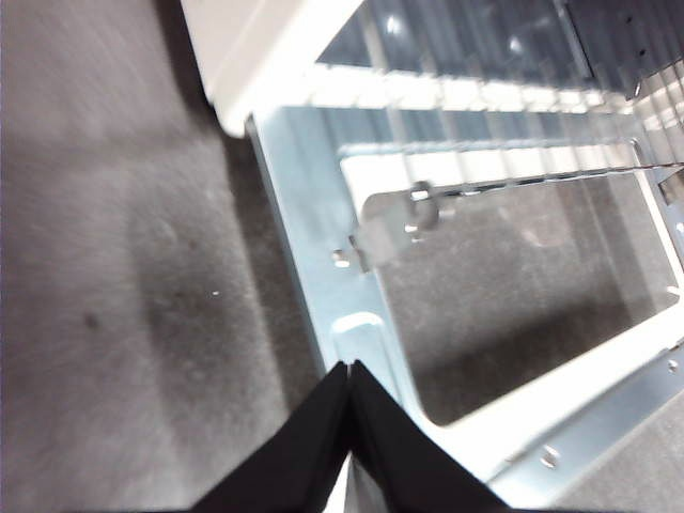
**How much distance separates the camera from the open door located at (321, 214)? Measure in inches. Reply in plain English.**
The z-distance from the camera to the open door located at (321, 214) is 6.6in.

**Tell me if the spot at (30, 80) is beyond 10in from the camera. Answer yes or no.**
No

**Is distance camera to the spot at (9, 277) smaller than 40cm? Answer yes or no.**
Yes

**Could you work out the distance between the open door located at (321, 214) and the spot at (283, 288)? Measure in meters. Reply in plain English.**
Measured point to point, the open door located at (321, 214) and the spot at (283, 288) are 0.044m apart.

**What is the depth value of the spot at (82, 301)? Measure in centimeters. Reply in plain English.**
The estimated depth of the spot at (82, 301) from the camera is 15.7cm.

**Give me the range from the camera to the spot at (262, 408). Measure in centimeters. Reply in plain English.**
Measured from the camera, the spot at (262, 408) is 17.8cm away.

